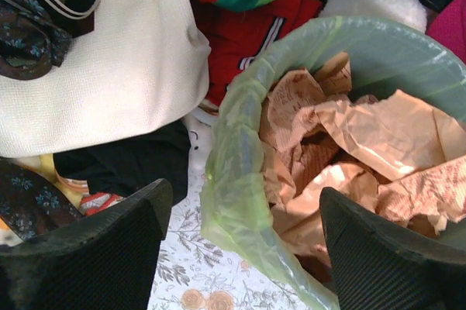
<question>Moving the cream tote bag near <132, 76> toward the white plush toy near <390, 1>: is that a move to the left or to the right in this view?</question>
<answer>right</answer>
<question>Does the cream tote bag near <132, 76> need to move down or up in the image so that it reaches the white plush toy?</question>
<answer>up</answer>
